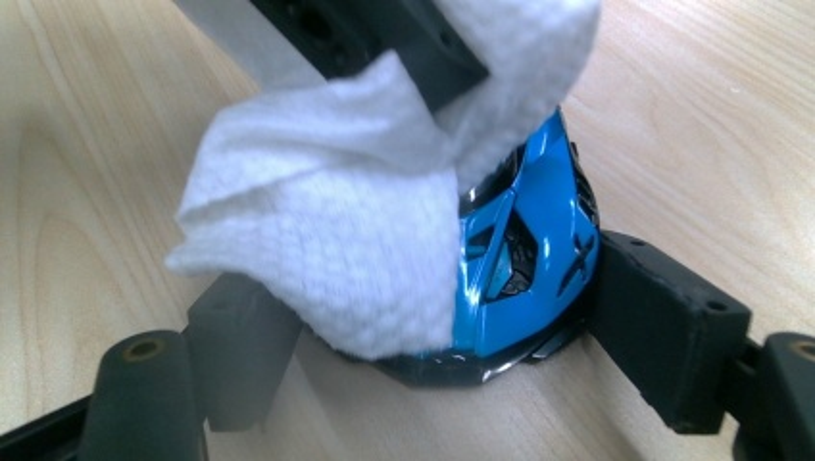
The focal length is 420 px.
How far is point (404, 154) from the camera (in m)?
0.073
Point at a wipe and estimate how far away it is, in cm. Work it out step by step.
Location: (331, 173)
Edge pixels: (371, 358), (387, 53)
Apparent size = sqrt((387 - 371)**2 + (358 - 53)**2) = 305 px
Actual size ~ 5.2 cm
Distance = focal length * actual size / apparent size = 420 * 5.2 / 305 = 7.2 cm
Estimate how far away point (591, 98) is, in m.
0.144
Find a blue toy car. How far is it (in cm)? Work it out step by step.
Location: (527, 212)
Edge pixels: (459, 382), (576, 149)
Apparent size = sqrt((576 - 459)**2 + (382 - 149)**2) = 261 px
Actual size ~ 6.1 cm
Distance = focal length * actual size / apparent size = 420 * 6.1 / 261 = 9.8 cm
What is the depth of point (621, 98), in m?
0.144
